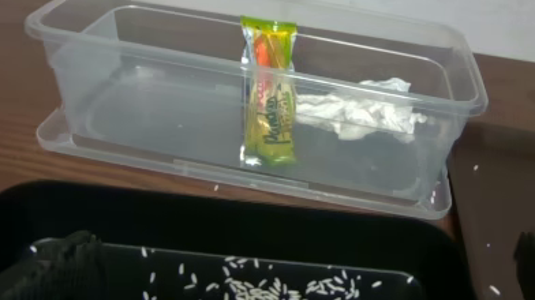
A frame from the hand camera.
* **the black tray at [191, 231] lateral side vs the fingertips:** left
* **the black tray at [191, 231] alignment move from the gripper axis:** left by 72 mm / down by 124 mm
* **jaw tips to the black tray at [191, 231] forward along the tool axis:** 139 mm
